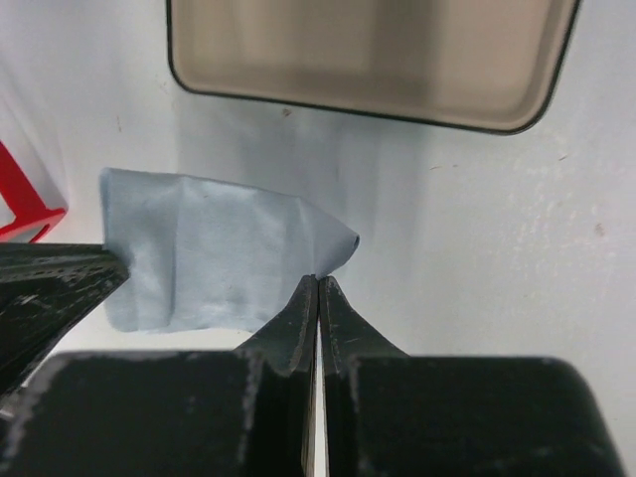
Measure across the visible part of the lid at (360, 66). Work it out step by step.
True span: about 17.1 cm
Edge pixels: (171, 66), (558, 66)
Span in pixels = 558 - 171 = 387 px
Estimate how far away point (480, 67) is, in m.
0.150
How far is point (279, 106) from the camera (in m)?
0.184
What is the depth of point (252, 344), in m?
0.086
